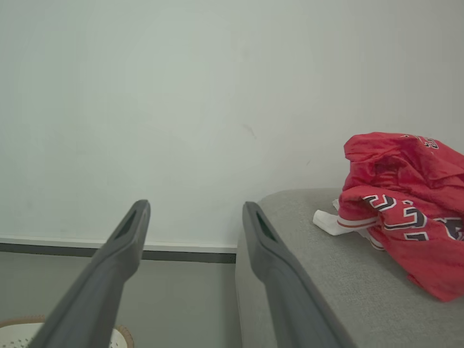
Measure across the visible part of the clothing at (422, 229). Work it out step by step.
Actual size ≈ 16.3 cm
Opposite edges: (422, 137), (422, 287)
Size in the image = 287 - 137 = 150 px
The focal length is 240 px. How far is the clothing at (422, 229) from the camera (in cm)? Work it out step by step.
Depth = focal length · actual size / size in the image = 240 · 16.3 / 150 = 26.1 cm
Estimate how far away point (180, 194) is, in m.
0.668
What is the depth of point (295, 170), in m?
0.614
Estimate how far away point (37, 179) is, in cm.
67.0
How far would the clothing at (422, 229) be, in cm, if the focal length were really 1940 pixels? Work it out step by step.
Depth = focal length · actual size / size in the image = 1940 · 16.3 / 150 = 210.8 cm
